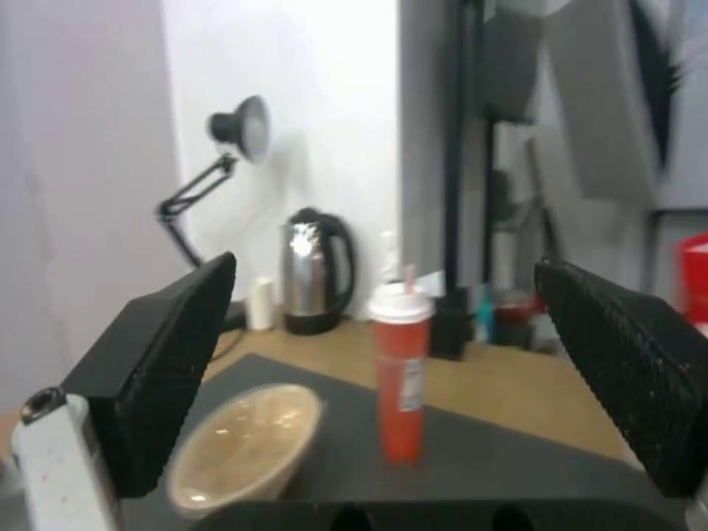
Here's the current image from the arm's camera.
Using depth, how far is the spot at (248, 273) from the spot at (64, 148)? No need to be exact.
About 59 cm.

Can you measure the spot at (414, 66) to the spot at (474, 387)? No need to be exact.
About 58 cm.

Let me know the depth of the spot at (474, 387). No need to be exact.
About 68 cm.

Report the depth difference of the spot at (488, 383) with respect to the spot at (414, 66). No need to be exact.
About -19 cm.

